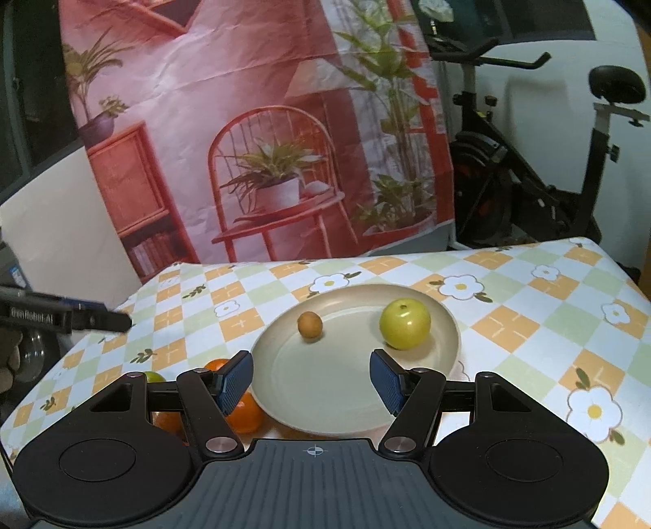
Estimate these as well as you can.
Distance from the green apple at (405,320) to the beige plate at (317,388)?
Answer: about 9.8 cm
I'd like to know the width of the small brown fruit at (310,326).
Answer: about 2.7 cm
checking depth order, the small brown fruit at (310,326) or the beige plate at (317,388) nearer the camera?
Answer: the beige plate
